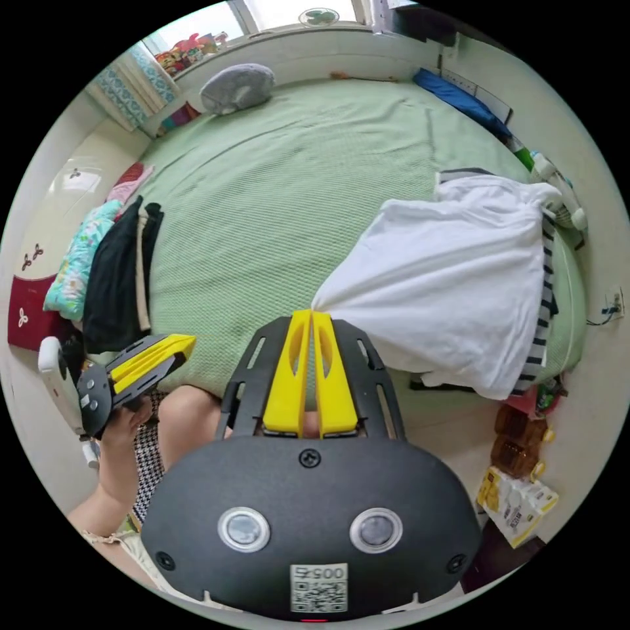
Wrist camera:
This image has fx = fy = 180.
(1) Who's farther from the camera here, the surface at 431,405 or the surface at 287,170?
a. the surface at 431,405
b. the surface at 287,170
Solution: b. the surface at 287,170
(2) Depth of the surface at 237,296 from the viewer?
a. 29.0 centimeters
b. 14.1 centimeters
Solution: a. 29.0 centimeters
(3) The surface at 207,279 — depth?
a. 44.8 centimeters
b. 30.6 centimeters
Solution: b. 30.6 centimeters
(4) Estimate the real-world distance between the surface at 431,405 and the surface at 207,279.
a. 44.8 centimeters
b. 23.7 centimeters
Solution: a. 44.8 centimeters
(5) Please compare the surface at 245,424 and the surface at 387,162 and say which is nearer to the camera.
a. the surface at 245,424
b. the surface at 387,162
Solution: a. the surface at 245,424
